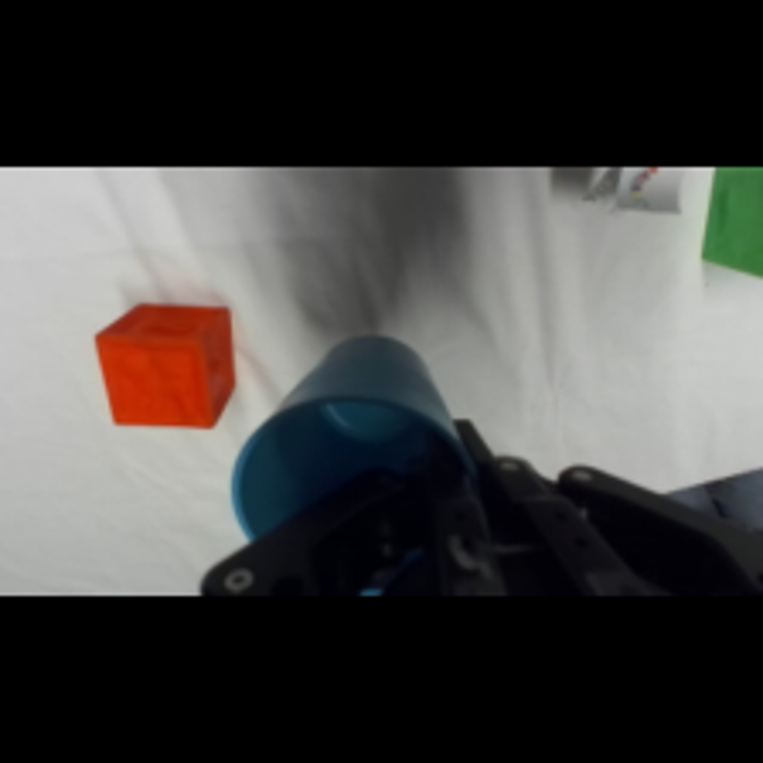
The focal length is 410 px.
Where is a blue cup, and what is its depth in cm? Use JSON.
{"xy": [342, 447], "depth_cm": 18.9}
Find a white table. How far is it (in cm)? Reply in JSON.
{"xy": [512, 308], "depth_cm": 26.7}
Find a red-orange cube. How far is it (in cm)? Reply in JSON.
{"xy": [165, 366], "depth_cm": 22.2}
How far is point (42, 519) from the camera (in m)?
0.326
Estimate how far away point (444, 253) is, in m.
0.250
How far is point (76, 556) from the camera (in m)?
0.346
